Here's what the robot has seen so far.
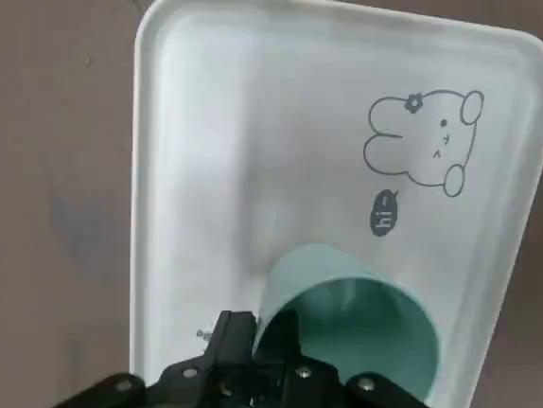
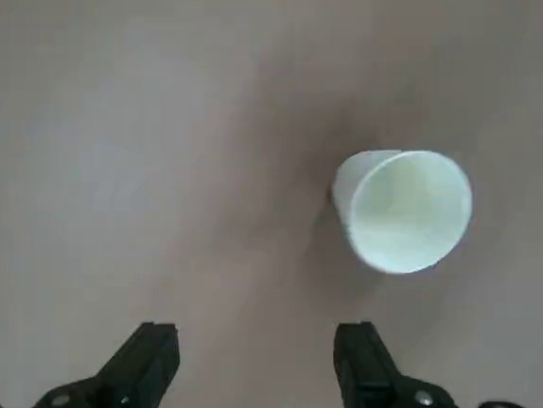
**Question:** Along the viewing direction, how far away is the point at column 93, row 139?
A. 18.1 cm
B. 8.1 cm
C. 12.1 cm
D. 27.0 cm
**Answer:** D

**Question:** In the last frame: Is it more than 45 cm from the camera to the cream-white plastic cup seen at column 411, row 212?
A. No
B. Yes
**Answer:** A

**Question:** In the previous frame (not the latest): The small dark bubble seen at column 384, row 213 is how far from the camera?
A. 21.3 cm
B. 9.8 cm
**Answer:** A

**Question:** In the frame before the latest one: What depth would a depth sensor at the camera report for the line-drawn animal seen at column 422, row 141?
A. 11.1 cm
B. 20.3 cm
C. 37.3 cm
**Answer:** B

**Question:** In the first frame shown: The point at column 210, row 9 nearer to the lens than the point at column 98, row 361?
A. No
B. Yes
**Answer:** B

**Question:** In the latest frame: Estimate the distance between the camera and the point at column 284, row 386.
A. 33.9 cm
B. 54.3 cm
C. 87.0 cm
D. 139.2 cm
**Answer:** A

